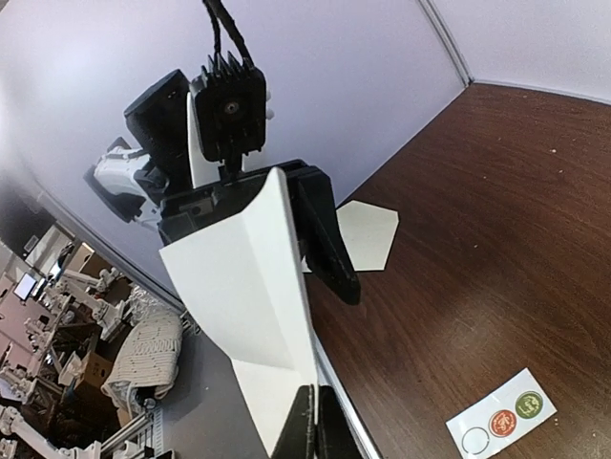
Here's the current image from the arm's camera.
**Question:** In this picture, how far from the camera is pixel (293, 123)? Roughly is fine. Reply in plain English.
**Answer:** In this image, the depth of pixel (293, 123) is roughly 715 mm.

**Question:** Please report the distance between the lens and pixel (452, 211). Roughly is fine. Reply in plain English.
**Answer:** By my estimate, pixel (452, 211) is 526 mm from the camera.

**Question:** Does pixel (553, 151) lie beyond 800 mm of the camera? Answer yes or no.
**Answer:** no

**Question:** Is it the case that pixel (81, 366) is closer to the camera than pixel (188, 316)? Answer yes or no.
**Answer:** no

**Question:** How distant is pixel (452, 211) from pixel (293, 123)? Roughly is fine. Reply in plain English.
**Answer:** The segment joining pixel (293, 123) and pixel (452, 211) has a length of 401 mm.

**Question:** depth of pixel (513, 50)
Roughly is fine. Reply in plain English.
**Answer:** Pixel (513, 50) sits 565 mm from the camera.

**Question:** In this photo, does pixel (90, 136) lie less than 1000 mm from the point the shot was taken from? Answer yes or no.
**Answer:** yes

